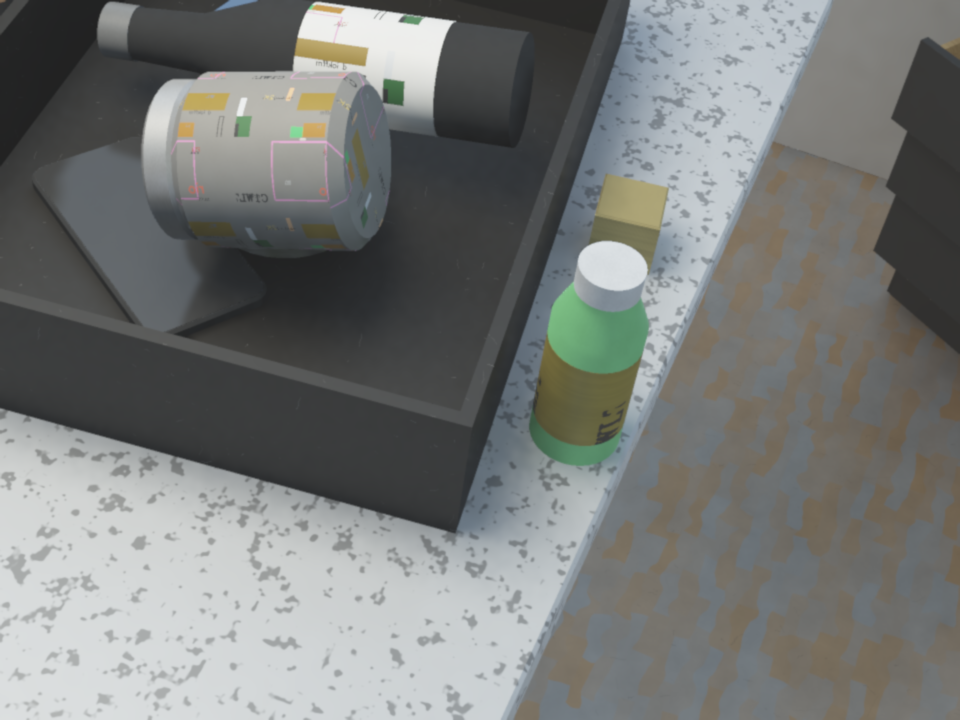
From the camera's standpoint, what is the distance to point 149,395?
2.225 ft

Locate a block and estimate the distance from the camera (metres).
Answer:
[630,215], 0.798 metres

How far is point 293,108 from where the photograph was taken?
27.00 inches

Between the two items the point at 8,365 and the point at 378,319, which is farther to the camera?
the point at 378,319

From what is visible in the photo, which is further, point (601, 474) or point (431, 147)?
point (431, 147)

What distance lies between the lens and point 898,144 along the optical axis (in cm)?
233.0

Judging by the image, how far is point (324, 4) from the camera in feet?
2.653

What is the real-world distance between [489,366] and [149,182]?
0.182m

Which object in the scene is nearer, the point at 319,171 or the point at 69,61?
the point at 319,171

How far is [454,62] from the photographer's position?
30.64 inches

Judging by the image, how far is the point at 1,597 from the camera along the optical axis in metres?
0.647

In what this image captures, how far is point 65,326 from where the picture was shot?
659 millimetres

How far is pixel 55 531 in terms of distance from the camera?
2.203 ft

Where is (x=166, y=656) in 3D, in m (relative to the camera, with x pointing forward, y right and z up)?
(0.636, -0.129, -0.122)

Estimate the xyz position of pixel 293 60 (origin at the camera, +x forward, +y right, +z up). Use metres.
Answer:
(0.793, -0.096, 0.154)

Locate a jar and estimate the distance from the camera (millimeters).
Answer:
(268,160), 684 millimeters

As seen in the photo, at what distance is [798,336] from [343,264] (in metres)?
1.432

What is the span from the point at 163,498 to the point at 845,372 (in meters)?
1.546

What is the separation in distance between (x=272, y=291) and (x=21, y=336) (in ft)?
0.476
